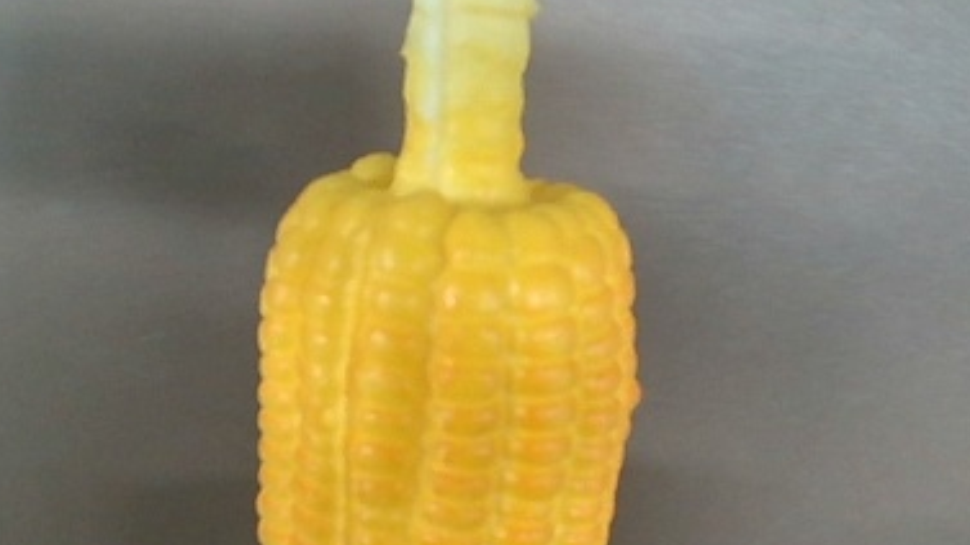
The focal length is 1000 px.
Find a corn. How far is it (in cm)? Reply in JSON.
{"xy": [446, 304], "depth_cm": 10.6}
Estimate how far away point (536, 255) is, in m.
0.109
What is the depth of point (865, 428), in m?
0.183
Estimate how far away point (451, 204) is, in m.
0.114
